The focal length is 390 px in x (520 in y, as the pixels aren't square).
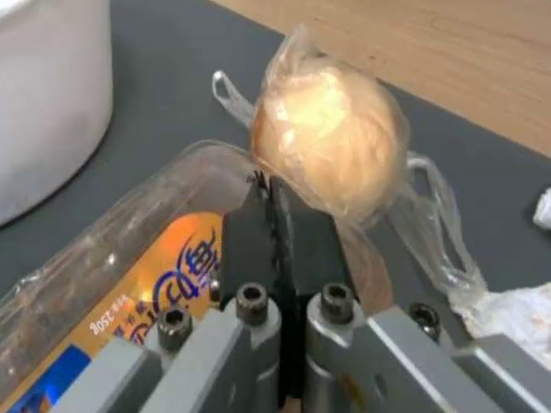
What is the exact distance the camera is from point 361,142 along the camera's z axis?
18.8 centimetres

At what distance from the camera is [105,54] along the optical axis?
0.234 metres

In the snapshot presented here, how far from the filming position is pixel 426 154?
0.254 m

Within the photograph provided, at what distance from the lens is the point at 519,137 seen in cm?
26.9

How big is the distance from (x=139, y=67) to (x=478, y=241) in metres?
0.265

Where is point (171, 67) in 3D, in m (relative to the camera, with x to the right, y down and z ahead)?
(-0.088, -0.088, 0.317)

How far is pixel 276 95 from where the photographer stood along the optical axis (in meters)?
0.196

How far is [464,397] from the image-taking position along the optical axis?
6.6cm

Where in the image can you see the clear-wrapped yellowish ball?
[327,135]

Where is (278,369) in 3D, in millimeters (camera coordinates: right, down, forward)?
(1, 29, 92)

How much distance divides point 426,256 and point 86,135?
20.1 centimetres

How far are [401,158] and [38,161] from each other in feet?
0.637

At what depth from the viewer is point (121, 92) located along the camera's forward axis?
0.954 feet

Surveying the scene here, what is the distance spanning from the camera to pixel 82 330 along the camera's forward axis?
0.126 metres

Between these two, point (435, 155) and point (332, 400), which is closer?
point (332, 400)

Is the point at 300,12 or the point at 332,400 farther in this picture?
the point at 300,12

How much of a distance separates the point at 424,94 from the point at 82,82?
240 mm

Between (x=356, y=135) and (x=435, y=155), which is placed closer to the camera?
(x=356, y=135)
